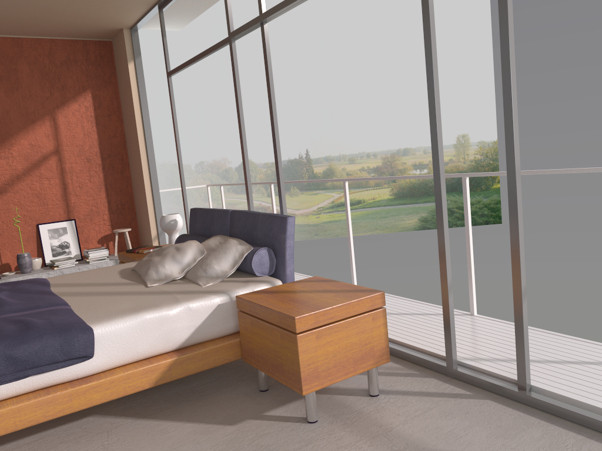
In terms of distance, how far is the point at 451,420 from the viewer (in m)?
2.46

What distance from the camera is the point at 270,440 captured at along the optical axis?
8.02 ft

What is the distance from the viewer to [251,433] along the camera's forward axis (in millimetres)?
2530

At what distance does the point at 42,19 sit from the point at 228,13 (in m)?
2.79

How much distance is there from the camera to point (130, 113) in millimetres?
6862

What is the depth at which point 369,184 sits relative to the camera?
23.3 metres

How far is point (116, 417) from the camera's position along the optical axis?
2839 mm

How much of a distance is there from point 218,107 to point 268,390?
21.8m

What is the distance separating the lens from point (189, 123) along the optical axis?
78.0 feet

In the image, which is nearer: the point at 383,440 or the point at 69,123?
the point at 383,440

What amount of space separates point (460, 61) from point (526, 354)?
21.8 meters

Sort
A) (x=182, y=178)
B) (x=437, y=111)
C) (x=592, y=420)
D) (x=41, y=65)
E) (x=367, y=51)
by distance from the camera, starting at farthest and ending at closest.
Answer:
(x=367, y=51)
(x=41, y=65)
(x=182, y=178)
(x=437, y=111)
(x=592, y=420)

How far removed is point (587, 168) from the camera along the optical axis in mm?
2869

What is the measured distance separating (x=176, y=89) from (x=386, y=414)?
907 inches

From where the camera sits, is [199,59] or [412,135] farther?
[412,135]

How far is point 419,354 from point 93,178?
5.40 meters

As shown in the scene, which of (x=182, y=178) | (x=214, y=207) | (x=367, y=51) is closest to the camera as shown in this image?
(x=182, y=178)

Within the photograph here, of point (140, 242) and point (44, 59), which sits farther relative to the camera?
point (140, 242)

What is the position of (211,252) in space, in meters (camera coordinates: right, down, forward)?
(-0.61, 0.19, 3.54)

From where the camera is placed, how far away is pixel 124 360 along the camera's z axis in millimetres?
2725

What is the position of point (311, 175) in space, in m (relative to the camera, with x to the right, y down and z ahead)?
(0.46, -2.24, 23.50)

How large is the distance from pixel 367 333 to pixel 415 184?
21055mm

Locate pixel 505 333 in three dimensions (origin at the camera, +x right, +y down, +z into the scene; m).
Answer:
(1.29, 0.68, 3.29)
